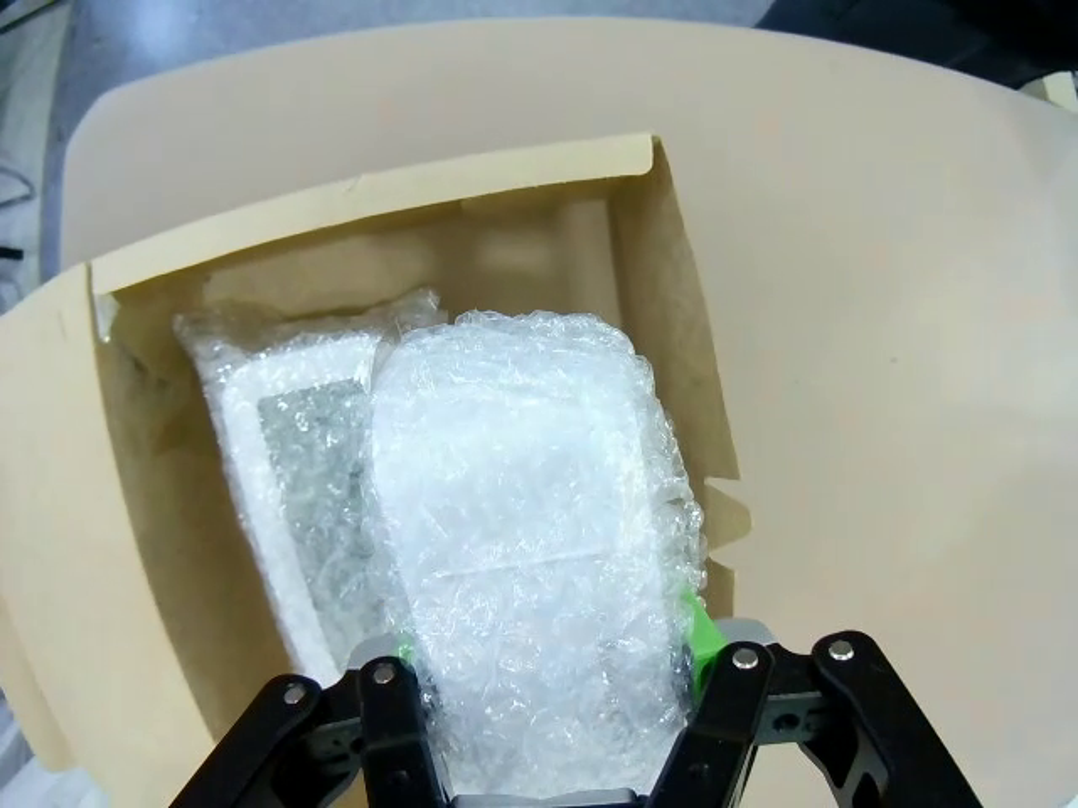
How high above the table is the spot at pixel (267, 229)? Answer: 8.8 centimetres
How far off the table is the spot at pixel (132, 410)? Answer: 7.2 centimetres
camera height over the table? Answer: 25.3 centimetres
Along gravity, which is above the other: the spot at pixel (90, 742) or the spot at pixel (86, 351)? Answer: The spot at pixel (86, 351)
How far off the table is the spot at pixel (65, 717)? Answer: 5.8 centimetres
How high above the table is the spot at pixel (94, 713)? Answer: 6.9 centimetres
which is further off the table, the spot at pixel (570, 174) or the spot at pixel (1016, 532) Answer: The spot at pixel (570, 174)
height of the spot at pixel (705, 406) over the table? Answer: 7.2 centimetres
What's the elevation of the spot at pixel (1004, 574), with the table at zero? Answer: 0.0 centimetres
